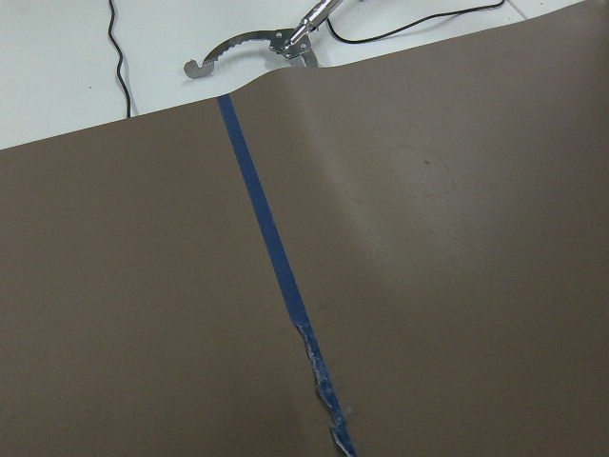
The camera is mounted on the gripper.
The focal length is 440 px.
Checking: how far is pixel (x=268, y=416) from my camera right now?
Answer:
23.0 cm
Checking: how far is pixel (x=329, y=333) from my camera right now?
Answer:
25.2 cm
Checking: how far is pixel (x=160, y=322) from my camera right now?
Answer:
25.9 cm
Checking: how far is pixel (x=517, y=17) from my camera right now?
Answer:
57.1 cm
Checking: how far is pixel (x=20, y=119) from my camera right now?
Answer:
48.9 cm
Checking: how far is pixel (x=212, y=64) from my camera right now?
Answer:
51.3 cm
